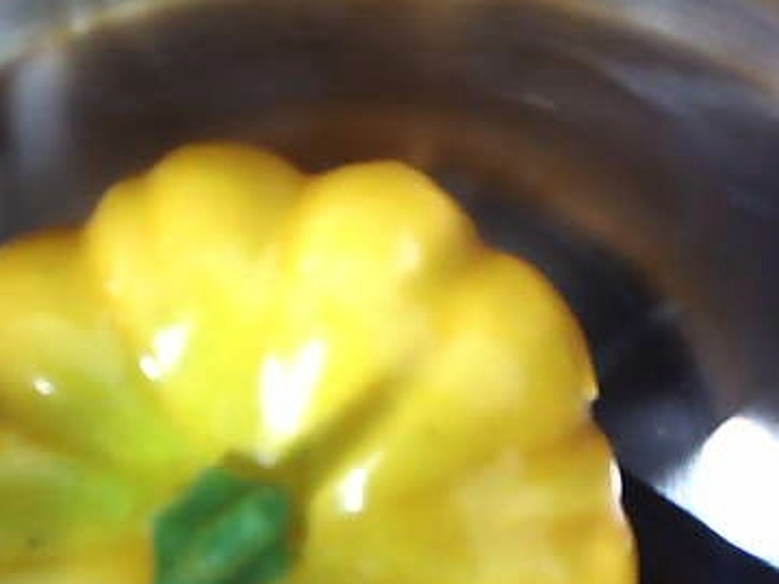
Depth estimate for the pumpkin, please. Roughly is fine. Answer in a sentence. -> Its depth is about 8 cm.
